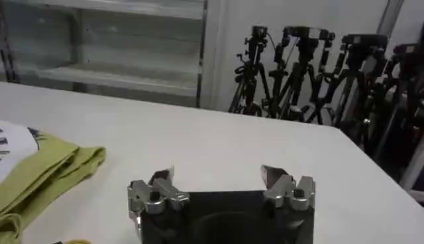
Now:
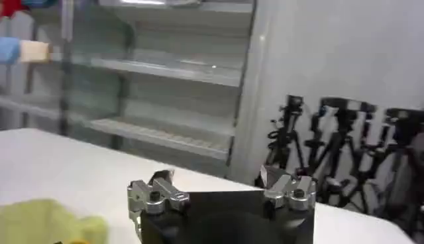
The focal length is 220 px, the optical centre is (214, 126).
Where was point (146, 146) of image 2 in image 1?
[112, 93]
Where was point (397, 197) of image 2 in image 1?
[346, 115]
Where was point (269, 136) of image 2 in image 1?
[236, 71]
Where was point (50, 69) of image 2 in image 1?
out of view
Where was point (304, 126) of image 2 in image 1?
[268, 57]
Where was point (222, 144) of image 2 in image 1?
[191, 82]
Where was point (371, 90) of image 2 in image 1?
[332, 18]
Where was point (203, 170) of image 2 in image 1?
hidden
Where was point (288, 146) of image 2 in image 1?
[254, 78]
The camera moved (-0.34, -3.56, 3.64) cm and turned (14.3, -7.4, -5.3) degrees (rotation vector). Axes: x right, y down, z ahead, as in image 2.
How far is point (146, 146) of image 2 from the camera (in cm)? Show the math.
In image 1: (112, 93)
Lens distortion: small
Corrected for the turn = (112, 93) rotated by (-14.3, 7.4, 5.3) degrees = (146, 141)
Parallax in y = 141 - 146 = -5 px, too small to triangulate
Estimated depth ≈ 158.0 cm
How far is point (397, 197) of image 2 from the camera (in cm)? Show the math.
In image 1: (346, 115)
Lens distortion: small
Corrected for the turn = (346, 115) rotated by (-14.3, 7.4, 5.3) degrees = (390, 188)
Parallax in y = 188 - 197 = -9 px, too small to triangulate
Estimated depth ≈ 99.9 cm
